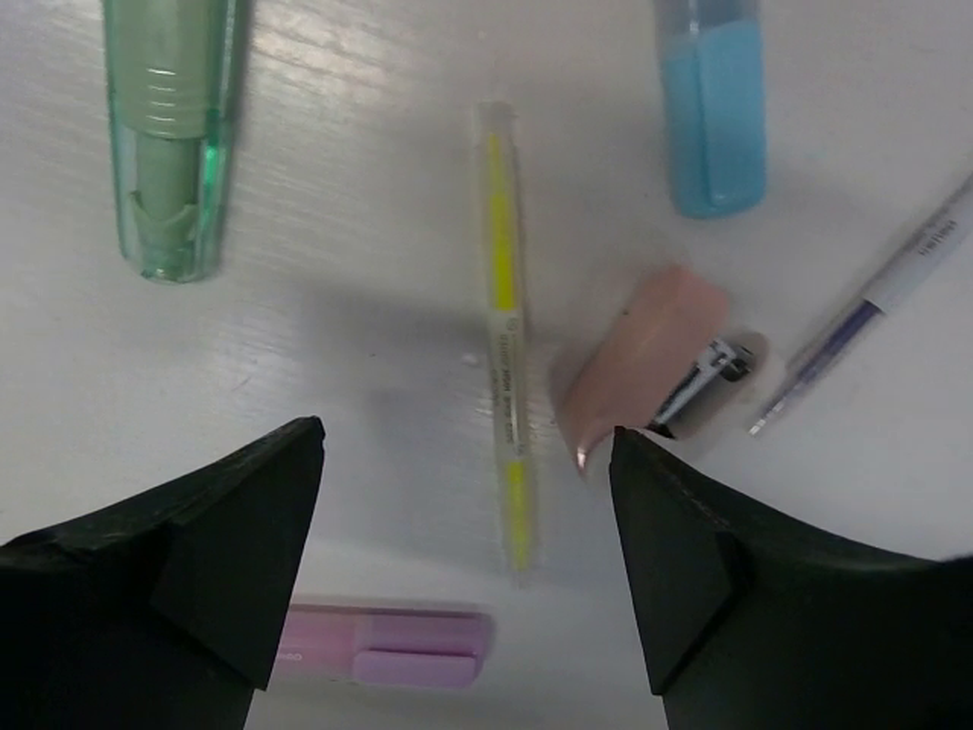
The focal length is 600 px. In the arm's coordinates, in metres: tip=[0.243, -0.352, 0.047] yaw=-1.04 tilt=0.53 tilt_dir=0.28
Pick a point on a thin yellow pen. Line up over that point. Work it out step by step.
Thin yellow pen: at (503, 335)
Where the gripper would land: (451, 387)
Offset right in the picture ≈ 0.015 m
Offset up in the picture ≈ 0.016 m
Picture right, in the arm's axes = (cos(yaw), sin(yaw)) = (cos(-1.04), sin(-1.04)) = (0.506, -0.862)
Picture up, in the arm's axes = (-sin(yaw), cos(yaw)) = (0.862, 0.506)
Move = offset right × picture right + offset up × picture up = 0.015 × (0.506, -0.862) + 0.016 × (0.862, 0.506) = (0.021, -0.005) m
Target = tip + move = (0.243, -0.352) + (0.021, -0.005) = (0.264, -0.357) m
Length of the move = √(0.021² + (-0.005)²) = 0.022 m
Lined up before the move (within 0.02 m)? 0.022 ≥ 0.02, so no
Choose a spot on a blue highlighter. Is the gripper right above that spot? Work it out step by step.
Blue highlighter: at (712, 107)
Where the gripper would land: (451, 387)
Offset right in the picture ≈ 0.063 m
Offset up in the picture ≈ 0.077 m
Picture right, in the arm's axes = (cos(yaw), sin(yaw)) = (cos(-1.04), sin(-1.04)) = (0.506, -0.862)
Picture up, in the arm's axes = (-sin(yaw), cos(yaw)) = (0.862, 0.506)
Move = offset right × picture right + offset up × picture up = 0.063 × (0.506, -0.862) + 0.077 × (0.862, 0.506) = (0.098, -0.015) m
Target = tip + move = (0.243, -0.352) + (0.098, -0.015) = (0.341, -0.367) m
Length of the move = √(0.098² + (-0.015)²) = 0.099 m
Lined up (within 0.02 m)? 0.099 ≥ 0.02, so no
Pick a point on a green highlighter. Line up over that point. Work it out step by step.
Green highlighter: at (167, 137)
Where the gripper would land: (451, 387)
Offset right in the picture ≈ -0.065 m
Offset up in the picture ≈ 0.069 m
Picture right, in the arm's axes = (cos(yaw), sin(yaw)) = (cos(-1.04), sin(-1.04)) = (0.506, -0.862)
Picture up, in the arm's axes = (-sin(yaw), cos(yaw)) = (0.862, 0.506)
Move = offset right × picture right + offset up × picture up = -0.065 × (0.506, -0.862) + 0.069 × (0.862, 0.506) = (0.027, 0.091) m
Target = tip + move = (0.243, -0.352) + (0.027, 0.091) = (0.270, -0.261) m
Length of the move = √(0.027² + 0.091²) = 0.095 m
Lined up before the move (within 0.02 m)? 0.095 ≥ 0.02, so no
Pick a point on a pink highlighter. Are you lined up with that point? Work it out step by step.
Pink highlighter: at (380, 666)
Where the gripper would land: (451, 387)
Offset right in the picture ≈ -0.026 m
Offset up in the picture ≈ -0.095 m
Picture right, in the arm's axes = (cos(yaw), sin(yaw)) = (cos(-1.04), sin(-1.04)) = (0.506, -0.862)
Picture up, in the arm's axes = (-sin(yaw), cos(yaw)) = (0.862, 0.506)
Move = offset right × picture right + offset up × picture up = -0.026 × (0.506, -0.862) + (-0.095) × (0.862, 0.506) = (-0.095, -0.026) m
Target = tip + move = (0.243, -0.352) + (-0.095, -0.026) = (0.148, -0.378) m
Length of the move = √((-0.095)² + (-0.026)²) = 0.098 m
Lined up (within 0.02 m)? 0.098 ≥ 0.02, so no
